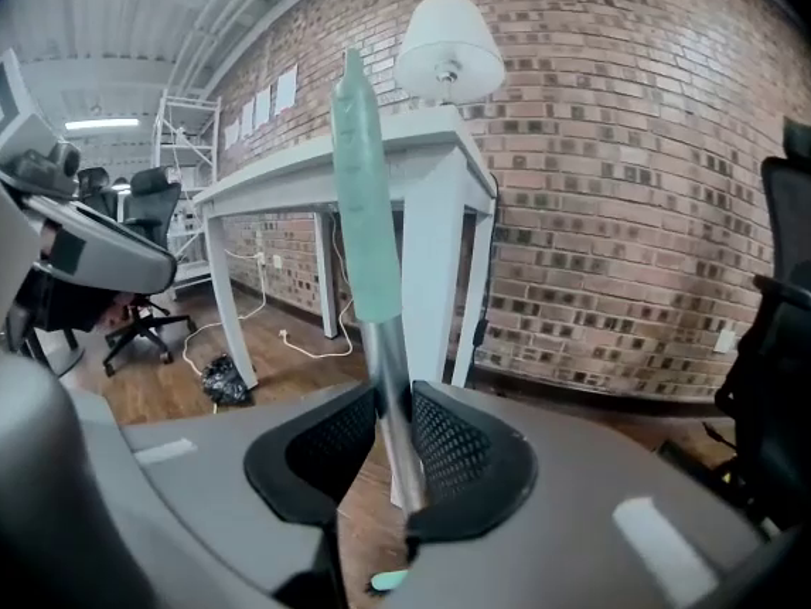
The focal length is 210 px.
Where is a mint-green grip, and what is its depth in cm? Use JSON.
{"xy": [360, 173], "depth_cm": 8.5}
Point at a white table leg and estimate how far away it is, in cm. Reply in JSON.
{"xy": [215, 238], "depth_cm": 56.9}
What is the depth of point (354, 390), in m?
0.095
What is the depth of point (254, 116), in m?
1.190
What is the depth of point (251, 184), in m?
0.346
